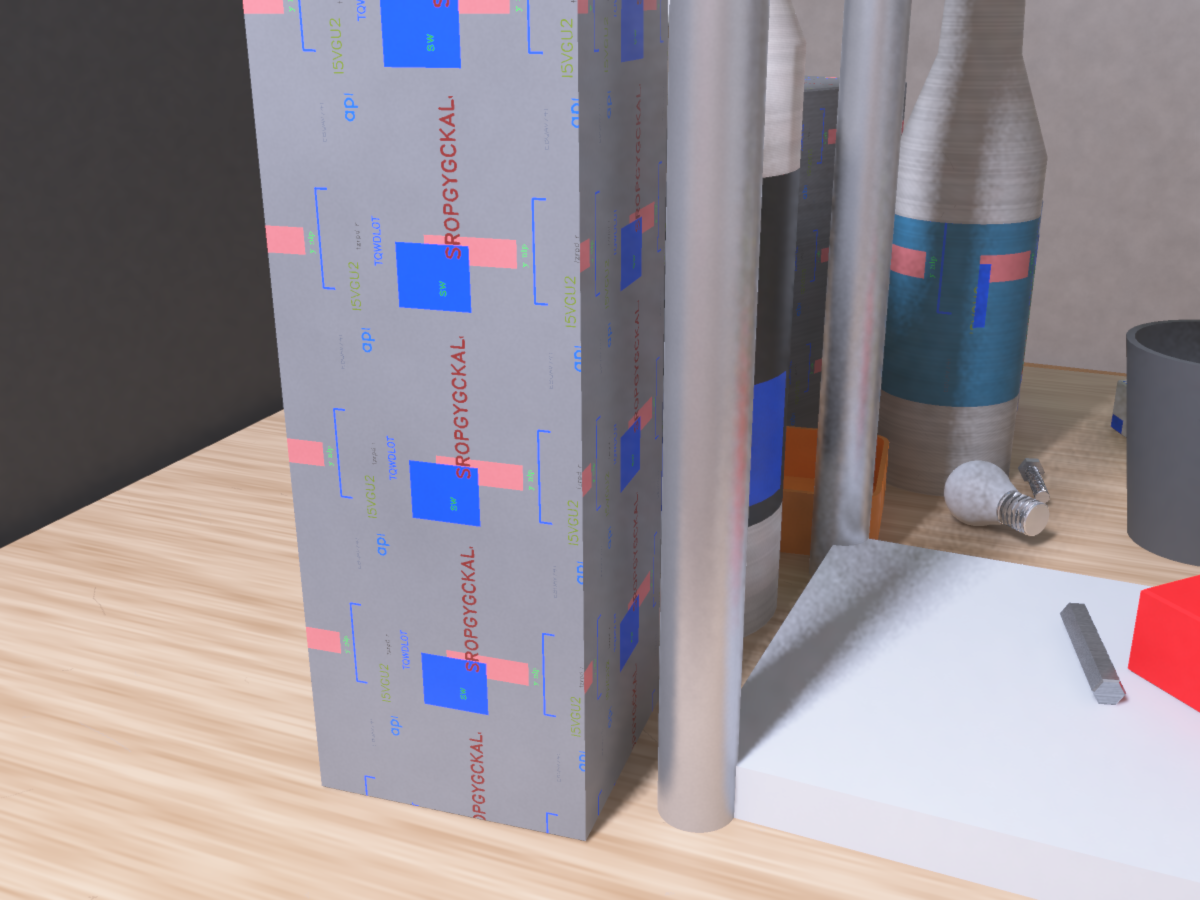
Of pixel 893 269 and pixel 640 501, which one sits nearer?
pixel 640 501

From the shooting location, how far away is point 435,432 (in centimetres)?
27.9

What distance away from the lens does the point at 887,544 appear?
0.434 meters

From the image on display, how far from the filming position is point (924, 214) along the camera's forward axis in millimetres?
483

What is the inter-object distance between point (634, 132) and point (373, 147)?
61 millimetres

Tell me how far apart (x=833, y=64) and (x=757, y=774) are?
3212 mm

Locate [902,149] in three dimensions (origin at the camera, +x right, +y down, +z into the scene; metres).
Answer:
(0.121, -0.121, 0.489)

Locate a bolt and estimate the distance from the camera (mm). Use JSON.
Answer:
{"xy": [1034, 478], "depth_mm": 515}

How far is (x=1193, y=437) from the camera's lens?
433mm

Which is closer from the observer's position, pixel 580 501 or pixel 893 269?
pixel 580 501

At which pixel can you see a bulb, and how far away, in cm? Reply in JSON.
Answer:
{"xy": [992, 499], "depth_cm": 46.9}

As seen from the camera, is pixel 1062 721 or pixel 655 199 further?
pixel 1062 721

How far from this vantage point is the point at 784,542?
463 millimetres

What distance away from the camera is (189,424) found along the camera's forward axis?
0.578m

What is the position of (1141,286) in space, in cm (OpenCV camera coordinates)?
(138.6, -41.8, 312.0)

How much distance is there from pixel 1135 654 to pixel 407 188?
9.52 inches

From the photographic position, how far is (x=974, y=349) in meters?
0.492

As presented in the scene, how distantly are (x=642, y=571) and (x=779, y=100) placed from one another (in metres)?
0.139

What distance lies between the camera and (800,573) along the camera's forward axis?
0.448 metres
